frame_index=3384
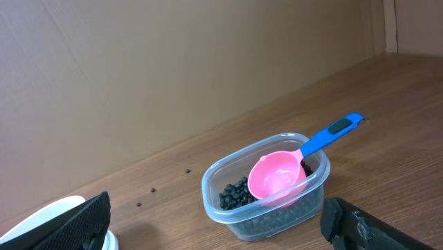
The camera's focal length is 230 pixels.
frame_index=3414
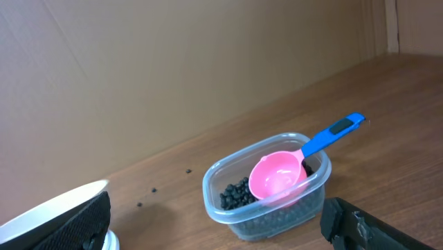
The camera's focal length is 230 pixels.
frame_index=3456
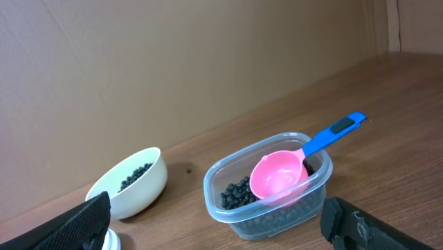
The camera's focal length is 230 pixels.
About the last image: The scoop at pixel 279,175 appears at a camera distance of 298 millimetres.
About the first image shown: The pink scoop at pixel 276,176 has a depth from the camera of 298 millimetres.
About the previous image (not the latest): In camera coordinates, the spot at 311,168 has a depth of 293 millimetres.
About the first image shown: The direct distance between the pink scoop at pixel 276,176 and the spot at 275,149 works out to 51 millimetres.
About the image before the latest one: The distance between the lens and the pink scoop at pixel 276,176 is 298 millimetres.
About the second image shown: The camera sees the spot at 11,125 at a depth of 567 millimetres.
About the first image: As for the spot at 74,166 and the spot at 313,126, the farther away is the spot at 74,166.
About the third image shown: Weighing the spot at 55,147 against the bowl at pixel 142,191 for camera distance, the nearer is the bowl at pixel 142,191.
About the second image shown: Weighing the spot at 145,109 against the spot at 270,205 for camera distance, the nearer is the spot at 270,205.
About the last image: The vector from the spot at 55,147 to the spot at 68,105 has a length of 131 millimetres.
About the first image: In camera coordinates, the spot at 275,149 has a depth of 337 millimetres.
